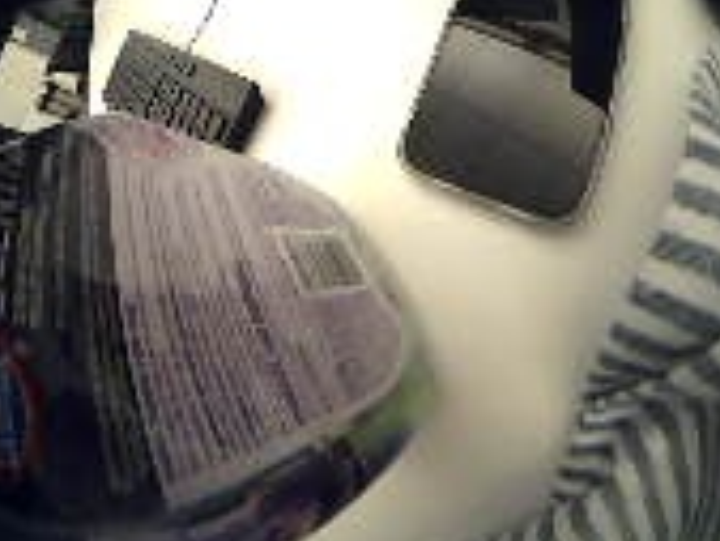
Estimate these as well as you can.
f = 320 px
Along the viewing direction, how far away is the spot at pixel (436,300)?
around 136 mm
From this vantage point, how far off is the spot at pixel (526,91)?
around 105 mm
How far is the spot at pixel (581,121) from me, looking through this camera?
around 97 mm
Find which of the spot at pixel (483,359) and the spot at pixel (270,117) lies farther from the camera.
the spot at pixel (270,117)
